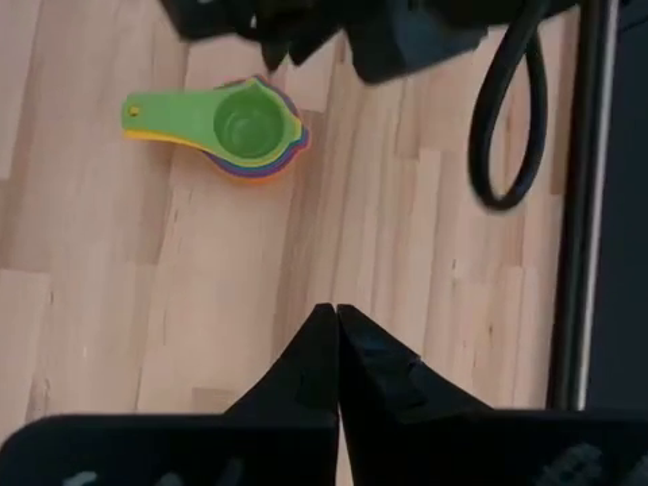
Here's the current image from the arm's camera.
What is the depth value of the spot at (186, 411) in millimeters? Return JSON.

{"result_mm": 385}

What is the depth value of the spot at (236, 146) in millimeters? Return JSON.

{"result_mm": 351}

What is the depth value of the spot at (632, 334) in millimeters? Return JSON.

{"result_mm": 1383}

